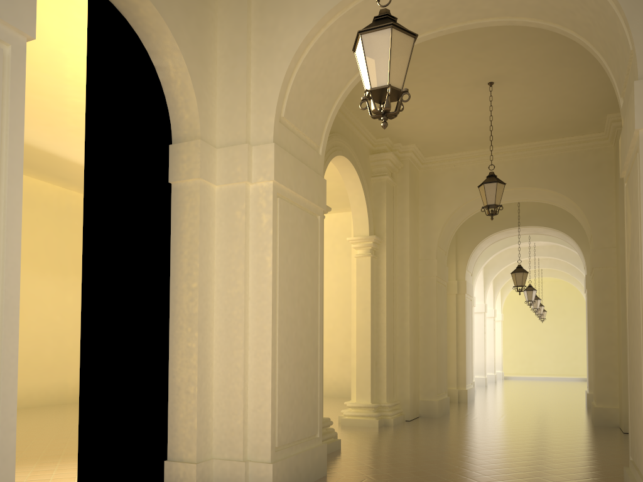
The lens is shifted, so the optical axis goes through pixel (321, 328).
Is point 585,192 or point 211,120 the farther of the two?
point 585,192

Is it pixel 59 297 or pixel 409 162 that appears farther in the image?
pixel 59 297

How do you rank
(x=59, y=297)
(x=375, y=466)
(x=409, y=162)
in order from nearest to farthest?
(x=375, y=466)
(x=409, y=162)
(x=59, y=297)

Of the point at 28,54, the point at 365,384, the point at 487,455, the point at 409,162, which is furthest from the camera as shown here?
the point at 409,162

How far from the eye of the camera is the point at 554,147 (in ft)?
42.1

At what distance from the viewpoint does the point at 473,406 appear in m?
16.7

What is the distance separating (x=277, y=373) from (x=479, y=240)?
13.4m

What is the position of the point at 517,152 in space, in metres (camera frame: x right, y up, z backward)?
(4.68, 4.23, -13.17)

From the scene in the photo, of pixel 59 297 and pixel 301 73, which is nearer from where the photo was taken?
pixel 301 73

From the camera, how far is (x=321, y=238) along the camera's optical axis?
293 inches

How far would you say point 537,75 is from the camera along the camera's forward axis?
32.2 ft

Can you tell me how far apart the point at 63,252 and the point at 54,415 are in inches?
220

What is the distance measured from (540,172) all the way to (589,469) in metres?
7.90

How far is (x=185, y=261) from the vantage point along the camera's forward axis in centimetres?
616

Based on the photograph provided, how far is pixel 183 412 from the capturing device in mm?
6091

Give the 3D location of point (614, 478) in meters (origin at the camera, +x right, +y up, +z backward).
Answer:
(3.84, -1.97, -7.21)

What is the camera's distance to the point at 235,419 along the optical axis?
243 inches

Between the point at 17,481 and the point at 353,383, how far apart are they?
7517mm

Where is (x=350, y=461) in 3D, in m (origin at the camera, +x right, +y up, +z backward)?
(0.44, -2.00, -8.26)

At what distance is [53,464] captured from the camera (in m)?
7.96

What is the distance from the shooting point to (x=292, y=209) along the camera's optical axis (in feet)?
21.8

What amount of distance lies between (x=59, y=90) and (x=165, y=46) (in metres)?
6.14

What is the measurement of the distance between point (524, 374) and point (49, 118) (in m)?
32.5
